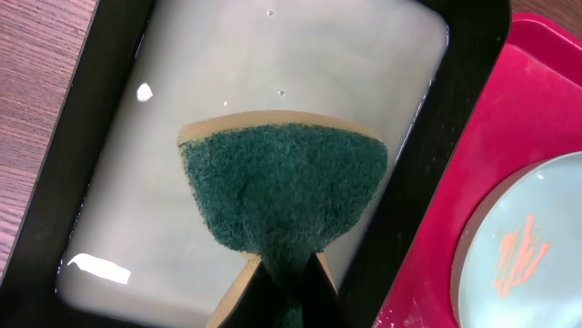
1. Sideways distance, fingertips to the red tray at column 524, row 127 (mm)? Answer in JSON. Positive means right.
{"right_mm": 172}
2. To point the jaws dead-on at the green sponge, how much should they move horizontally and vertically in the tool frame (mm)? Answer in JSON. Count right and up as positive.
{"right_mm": -1, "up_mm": 32}
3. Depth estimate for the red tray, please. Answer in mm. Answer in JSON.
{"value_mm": 215}
